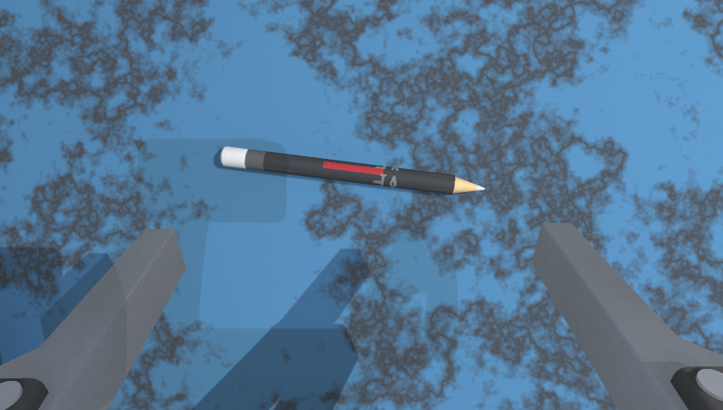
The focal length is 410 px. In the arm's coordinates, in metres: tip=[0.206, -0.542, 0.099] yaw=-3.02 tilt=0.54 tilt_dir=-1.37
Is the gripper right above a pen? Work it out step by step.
Pen: pixel (345, 171)
Going straight down, the gripper lands at: (367, 230)
Error right in the picture ≈ -0.008 m
Error up in the picture ≈ 0.023 m
Picture right, in the arm's axes = (cos(yaw), sin(yaw)) = (cos(-3.02), sin(-3.02)) = (-0.993, -0.121)
Picture up, in the arm's axes = (-sin(yaw), cos(yaw)) = (0.121, -0.993)
Move = error right · picture right + error up · picture up = -0.008 · (-0.993, -0.121) + 0.023 · (0.121, -0.993) = (0.011, -0.022) m
Goal = tip + move = (0.206, -0.542) + (0.011, -0.022) = (0.217, -0.564) m
Distance to move = √(0.011² + (-0.022)²) = 0.025 m
Lined up (within 0.02 m)? 0.025 ≥ 0.02, so no
